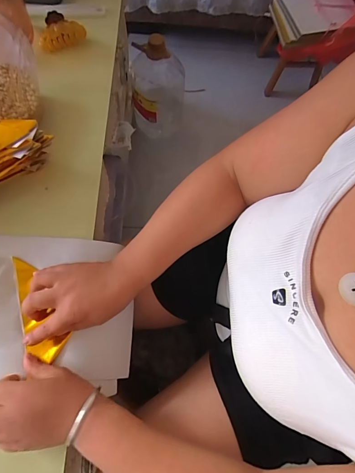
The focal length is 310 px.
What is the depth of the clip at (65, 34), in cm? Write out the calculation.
Opposite edges: (40, 35), (86, 34)
Actual size ≈ 8.5 cm
Size in pixels = sqrt((86 - 40)^2 + (35 - 34)^2) = 46 px
Depth = focal length * actual size / size in pixels = 310 * 8.5 / 46 = 57.3 cm
